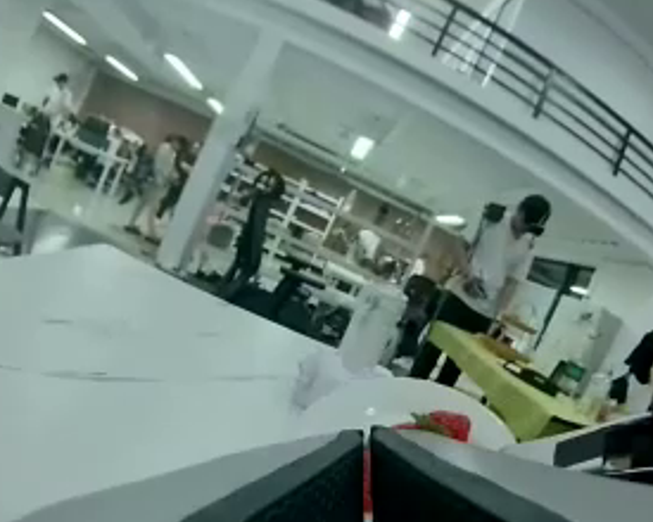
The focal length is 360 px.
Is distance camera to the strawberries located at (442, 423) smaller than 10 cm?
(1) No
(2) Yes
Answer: (1)
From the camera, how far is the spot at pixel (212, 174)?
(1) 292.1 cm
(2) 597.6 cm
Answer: (1)
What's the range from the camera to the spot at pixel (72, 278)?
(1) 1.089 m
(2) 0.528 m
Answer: (2)
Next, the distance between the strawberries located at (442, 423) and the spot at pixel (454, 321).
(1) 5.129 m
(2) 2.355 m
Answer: (2)
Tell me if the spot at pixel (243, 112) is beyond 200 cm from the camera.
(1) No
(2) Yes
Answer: (2)
